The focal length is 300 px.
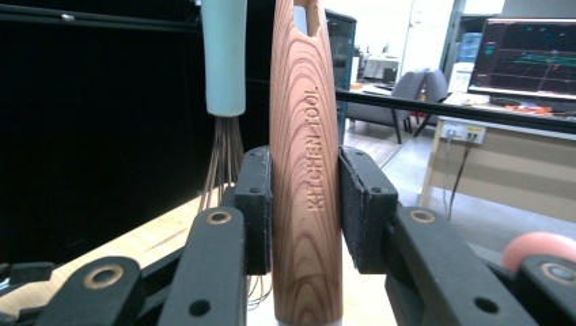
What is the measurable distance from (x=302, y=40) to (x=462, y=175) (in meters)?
1.57

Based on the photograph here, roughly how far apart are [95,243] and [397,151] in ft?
8.51

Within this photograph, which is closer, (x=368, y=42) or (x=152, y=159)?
(x=152, y=159)

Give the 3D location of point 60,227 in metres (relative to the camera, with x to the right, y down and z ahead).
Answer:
(-0.827, 0.237, 1.068)

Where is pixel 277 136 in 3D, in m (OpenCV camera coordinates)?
(-0.003, -0.008, 0.095)

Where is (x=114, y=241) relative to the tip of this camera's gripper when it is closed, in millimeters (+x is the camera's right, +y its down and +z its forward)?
(-306, 129, 394)

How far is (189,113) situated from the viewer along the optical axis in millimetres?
1398

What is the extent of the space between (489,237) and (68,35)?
2160mm

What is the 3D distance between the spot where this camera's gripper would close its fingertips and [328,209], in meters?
0.02

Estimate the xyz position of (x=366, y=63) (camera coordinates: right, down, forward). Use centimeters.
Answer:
(126.4, -159.6, 472.2)

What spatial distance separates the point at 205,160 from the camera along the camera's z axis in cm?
156.7

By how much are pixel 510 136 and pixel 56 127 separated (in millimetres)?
1753

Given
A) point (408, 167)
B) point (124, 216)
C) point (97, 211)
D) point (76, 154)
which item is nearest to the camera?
point (76, 154)

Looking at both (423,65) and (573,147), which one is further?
(423,65)

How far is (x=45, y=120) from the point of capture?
0.94m

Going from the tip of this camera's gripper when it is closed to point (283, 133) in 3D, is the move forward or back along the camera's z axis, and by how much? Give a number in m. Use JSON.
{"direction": "back", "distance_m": 0.018}

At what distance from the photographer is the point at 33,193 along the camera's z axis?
972 mm

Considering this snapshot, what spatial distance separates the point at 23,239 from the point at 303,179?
1.29 m

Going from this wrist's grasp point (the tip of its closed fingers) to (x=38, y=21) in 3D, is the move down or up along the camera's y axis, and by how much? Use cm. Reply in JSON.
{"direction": "up", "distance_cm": 40.7}

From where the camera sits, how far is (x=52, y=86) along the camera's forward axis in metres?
0.93

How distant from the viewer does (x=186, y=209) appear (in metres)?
0.61

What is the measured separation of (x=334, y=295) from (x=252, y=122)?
146.8cm

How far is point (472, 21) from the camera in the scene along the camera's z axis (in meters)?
3.85

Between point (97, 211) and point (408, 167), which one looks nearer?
point (97, 211)

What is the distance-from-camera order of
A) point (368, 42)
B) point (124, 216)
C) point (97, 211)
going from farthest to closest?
point (368, 42) → point (124, 216) → point (97, 211)

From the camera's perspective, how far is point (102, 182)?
3.771ft

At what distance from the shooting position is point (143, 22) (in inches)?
42.05
